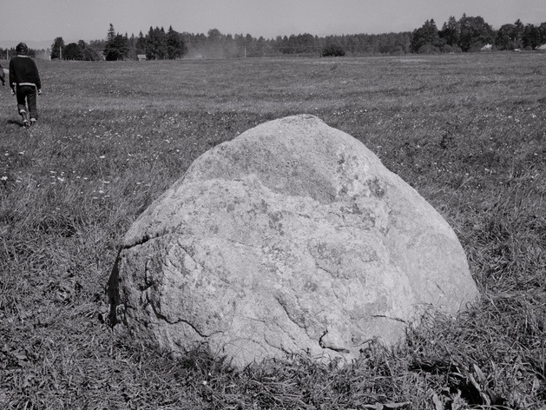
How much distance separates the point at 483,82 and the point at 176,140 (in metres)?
9.95

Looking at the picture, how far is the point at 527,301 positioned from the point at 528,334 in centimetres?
43

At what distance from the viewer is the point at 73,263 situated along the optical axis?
4.73m

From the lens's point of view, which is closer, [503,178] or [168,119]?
[503,178]

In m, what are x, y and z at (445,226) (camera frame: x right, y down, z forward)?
(1.38, 0.17, 4.36)

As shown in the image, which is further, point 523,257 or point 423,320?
point 523,257

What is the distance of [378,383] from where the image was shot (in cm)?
336

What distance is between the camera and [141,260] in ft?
12.1

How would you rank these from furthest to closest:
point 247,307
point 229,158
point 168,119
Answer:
point 168,119, point 229,158, point 247,307

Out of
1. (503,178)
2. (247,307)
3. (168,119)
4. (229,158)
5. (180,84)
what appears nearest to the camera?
(247,307)

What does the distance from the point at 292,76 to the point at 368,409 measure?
14.7 metres

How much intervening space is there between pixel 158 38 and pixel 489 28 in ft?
21.1

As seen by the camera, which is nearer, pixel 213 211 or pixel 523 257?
pixel 213 211

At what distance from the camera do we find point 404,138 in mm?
9596

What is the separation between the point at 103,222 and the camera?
18.3 feet

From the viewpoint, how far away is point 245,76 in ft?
57.7

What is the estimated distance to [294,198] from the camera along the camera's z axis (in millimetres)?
3927

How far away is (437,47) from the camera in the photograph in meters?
13.2

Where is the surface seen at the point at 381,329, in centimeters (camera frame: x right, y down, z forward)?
(72, 83, 360)

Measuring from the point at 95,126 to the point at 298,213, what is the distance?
25.8 feet

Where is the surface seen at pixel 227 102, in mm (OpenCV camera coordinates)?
(-1188, -2679, 14381)

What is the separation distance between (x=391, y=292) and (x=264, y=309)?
0.87 m

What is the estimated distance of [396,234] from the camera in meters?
4.00
